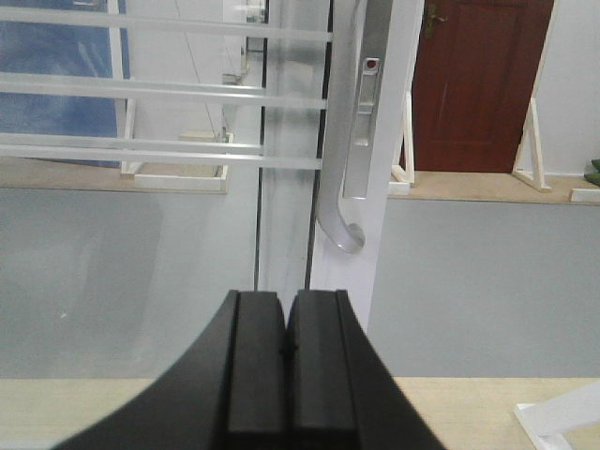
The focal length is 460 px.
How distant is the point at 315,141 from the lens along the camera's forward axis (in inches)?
18.19

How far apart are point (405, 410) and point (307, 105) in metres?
0.399

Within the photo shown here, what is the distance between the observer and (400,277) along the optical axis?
1961 millimetres

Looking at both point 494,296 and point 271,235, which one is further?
point 494,296

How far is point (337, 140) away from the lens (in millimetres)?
462

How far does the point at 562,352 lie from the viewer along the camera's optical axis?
153.1 centimetres

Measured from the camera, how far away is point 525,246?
2277mm

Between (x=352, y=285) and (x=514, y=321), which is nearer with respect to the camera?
(x=352, y=285)

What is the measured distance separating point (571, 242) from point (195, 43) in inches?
95.85

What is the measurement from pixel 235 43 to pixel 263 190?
0.155 metres

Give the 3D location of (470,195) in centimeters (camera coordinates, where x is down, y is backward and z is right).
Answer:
(-5.8, -292.0, 114.5)

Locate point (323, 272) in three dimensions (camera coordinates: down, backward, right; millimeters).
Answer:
(79, -537, 42)

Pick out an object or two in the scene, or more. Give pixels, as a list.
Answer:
- white stile (394, 169)
- transparent door (170, 187)

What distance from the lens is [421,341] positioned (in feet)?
5.162

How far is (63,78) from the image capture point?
483 mm

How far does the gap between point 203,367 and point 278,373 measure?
0.52 inches

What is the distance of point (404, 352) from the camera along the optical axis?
5.001 feet
